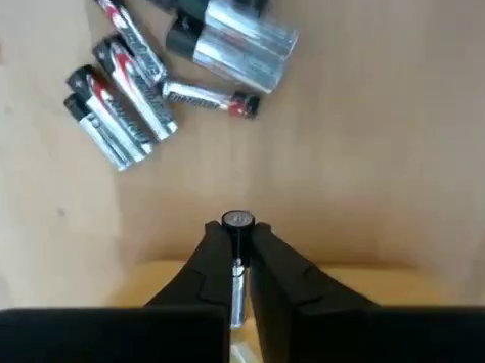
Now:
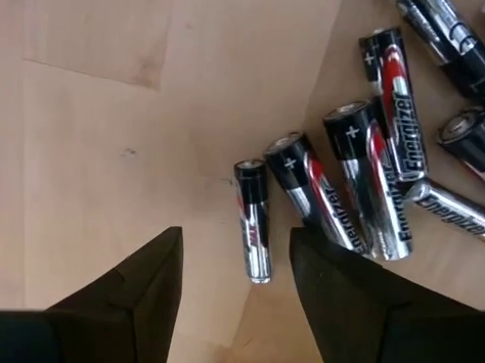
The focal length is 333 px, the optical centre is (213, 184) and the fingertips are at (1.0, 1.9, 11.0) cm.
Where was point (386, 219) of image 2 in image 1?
[147, 111]
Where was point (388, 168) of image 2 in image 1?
[142, 76]
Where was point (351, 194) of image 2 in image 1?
[129, 99]
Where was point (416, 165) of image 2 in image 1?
[153, 71]
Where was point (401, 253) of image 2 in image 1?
[167, 132]
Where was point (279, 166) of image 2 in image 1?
[75, 90]
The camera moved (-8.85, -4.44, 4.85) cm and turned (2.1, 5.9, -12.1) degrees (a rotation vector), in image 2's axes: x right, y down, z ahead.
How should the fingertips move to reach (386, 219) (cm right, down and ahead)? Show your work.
In image 1: (147, 111)
Lens distortion: small
With the camera's turn undone = (147, 111) rotated by (-2.1, -5.9, 12.1) degrees = (127, 106)
Disparity in x = 127 - 386 = -259 px
Pixels from centre = 127 - 213 = -86 px
Depth = (focal length × move right - pixels from centre × move ahead) / disparity = (333 × (-8.85) - (-86) × 4.85) / (-259) = (-2947.05 - (-417.1)) / (-259) = -2529.95 / (-259) = 9.8 cm
Right of the camera = (x - centre x) × depth / focal length = (386 - 213) × 9.8 / 333 = 5.1 cm
Down from the camera = (y - centre y) × depth / focal length = (219 - 184) × 9.8 / 333 = 1.0 cm
From the fingertips = (right, down, depth) - fingertips = (5.1, 1.0, 9.8) - (1.0, 1.9, 11.0) = (4.1, -0.9, -1.2) cm
Between the fingers? maybe
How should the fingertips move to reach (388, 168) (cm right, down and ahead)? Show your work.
In image 1: (142, 76)
Lens distortion: small
With the camera's turn undone = (142, 76) rotated by (-2.1, -5.9, 12.1) degrees = (130, 71)
Disparity in x = 130 - 388 = -258 px
Pixels from centre = 130 - 213 = -83 px
Depth = (focal length × move right - pixels from centre × move ahead) / disparity = (333 × (-8.85) - (-83) × 4.85) / (-258) = (-2947.05 - (-402.55)) / (-258) = -2544.5 / (-258) = 9.9 cm
Right of the camera = (x - centre x) × depth / focal length = (388 - 213) × 9.9 / 333 = 5.2 cm
Down from the camera = (y - centre y) × depth / focal length = (168 - 184) × 9.9 / 333 = -0.5 cm
From the fingertips = (right, down, depth) - fingertips = (5.2, -0.5, 9.9) - (1.0, 1.9, 11.0) = (4.2, -2.4, -1.1) cm
Between the fingers? no
